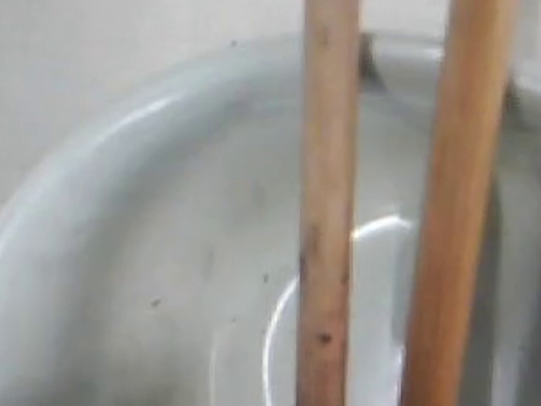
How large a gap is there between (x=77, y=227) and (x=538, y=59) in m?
0.079

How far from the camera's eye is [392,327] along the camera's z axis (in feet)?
0.522

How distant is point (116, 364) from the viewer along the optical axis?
0.500ft

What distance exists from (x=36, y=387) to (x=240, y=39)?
7.2 cm

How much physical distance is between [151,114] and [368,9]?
0.056m

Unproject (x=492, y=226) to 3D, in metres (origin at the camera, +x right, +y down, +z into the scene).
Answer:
(0.038, 0.004, 0.148)

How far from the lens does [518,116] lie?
105 millimetres

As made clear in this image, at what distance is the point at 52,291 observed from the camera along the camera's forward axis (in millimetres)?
134

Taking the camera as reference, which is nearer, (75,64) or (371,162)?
(371,162)

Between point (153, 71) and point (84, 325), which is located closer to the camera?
point (84, 325)

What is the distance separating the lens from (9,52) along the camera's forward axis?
0.614 feet

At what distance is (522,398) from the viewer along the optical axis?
0.151 metres

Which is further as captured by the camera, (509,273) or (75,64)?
(75,64)

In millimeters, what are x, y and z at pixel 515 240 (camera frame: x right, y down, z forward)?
(42, 6, 148)

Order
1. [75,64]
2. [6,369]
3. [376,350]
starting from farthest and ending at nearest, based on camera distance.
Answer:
[75,64], [376,350], [6,369]

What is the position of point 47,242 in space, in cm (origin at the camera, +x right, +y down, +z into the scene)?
(-3.1, 0.6, 12.7)

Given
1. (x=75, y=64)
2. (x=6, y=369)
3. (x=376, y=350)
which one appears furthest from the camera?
(x=75, y=64)

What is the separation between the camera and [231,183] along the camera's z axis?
14.1 cm

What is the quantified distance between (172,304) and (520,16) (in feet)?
0.255

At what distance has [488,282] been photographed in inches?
5.88

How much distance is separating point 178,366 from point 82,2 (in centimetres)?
7.3

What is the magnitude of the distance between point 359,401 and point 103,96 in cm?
7.9

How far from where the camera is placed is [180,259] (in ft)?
0.499
